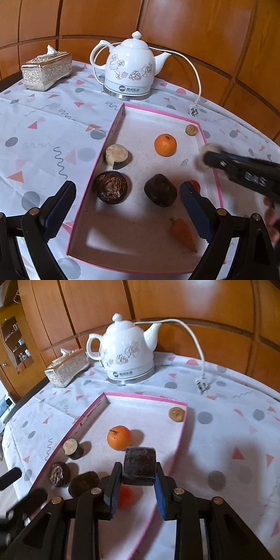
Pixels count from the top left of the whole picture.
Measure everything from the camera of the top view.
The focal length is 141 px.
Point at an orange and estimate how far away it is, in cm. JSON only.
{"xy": [165, 144], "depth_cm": 22.8}
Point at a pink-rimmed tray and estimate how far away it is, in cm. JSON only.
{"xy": [106, 143], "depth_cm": 21.7}
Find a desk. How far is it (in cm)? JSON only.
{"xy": [14, 129], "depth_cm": 23.9}
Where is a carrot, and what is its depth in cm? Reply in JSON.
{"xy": [182, 233], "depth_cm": 13.7}
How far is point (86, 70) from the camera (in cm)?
51.3
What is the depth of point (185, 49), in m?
0.379
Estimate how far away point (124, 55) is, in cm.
31.8
